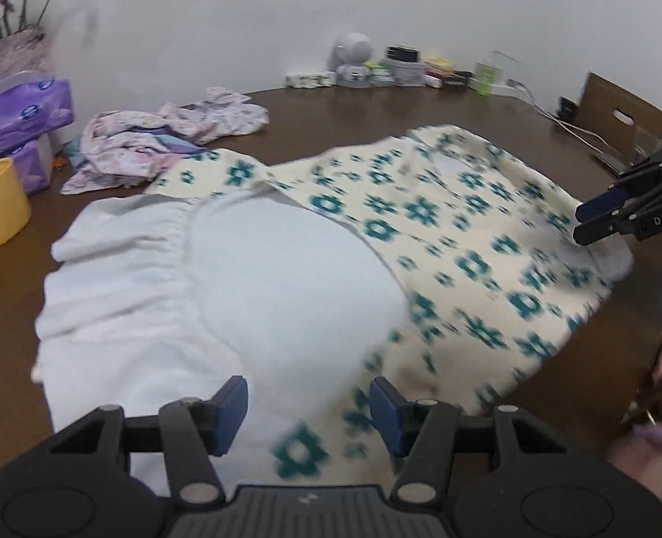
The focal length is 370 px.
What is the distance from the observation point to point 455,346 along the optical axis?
219 millimetres

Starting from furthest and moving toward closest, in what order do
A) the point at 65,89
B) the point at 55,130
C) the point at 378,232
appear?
the point at 55,130, the point at 65,89, the point at 378,232

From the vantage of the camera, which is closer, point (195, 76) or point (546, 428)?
point (546, 428)

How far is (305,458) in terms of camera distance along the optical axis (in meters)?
0.16

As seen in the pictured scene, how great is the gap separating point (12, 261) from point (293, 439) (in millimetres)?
343

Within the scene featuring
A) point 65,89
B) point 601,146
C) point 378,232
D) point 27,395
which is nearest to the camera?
point 27,395

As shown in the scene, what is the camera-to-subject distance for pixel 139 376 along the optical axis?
0.19 metres

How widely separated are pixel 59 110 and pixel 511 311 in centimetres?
57.0

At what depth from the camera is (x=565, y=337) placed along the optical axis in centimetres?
23.6

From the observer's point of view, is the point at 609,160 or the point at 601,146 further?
the point at 601,146

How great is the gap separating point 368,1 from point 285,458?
933 millimetres

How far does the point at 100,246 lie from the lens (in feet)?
0.91

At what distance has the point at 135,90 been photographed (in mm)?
586

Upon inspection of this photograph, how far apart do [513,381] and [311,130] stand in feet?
1.47

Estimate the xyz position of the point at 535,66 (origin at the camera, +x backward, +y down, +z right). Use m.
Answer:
(-1.148, -0.818, 0.815)

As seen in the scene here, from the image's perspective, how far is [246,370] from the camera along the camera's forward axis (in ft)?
0.68

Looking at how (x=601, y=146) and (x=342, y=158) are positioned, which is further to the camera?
(x=601, y=146)

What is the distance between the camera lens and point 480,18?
2.948ft

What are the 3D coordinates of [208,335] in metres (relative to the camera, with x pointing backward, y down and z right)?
(-0.224, 0.042, -0.077)

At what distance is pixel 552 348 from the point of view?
22.7cm

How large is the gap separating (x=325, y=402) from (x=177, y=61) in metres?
0.69

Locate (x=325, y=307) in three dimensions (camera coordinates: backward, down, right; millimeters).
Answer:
(-254, 26, -4)

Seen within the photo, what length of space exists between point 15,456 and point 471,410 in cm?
28.2
